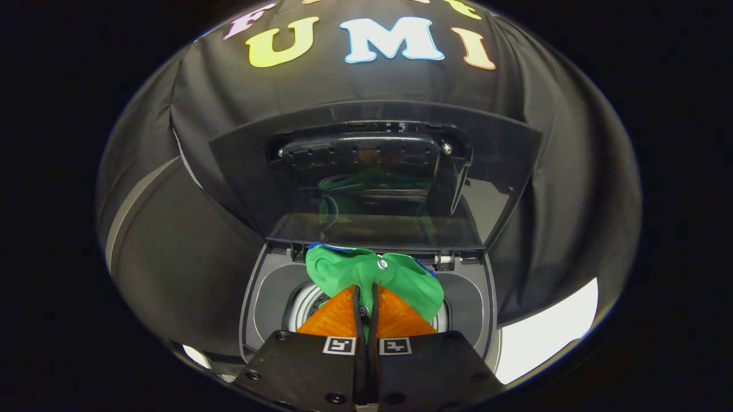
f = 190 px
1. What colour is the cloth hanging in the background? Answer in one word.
Black
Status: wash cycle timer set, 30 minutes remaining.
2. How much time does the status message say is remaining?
30 minutes
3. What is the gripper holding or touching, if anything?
The gripper is holding a green piece of fabric with some blue at its edge.
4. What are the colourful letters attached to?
The black cloth backdrop
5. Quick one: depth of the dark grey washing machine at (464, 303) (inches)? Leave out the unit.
9.3
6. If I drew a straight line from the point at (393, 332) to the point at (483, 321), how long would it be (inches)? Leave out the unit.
8.1
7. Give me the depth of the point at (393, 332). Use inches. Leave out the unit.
3.0
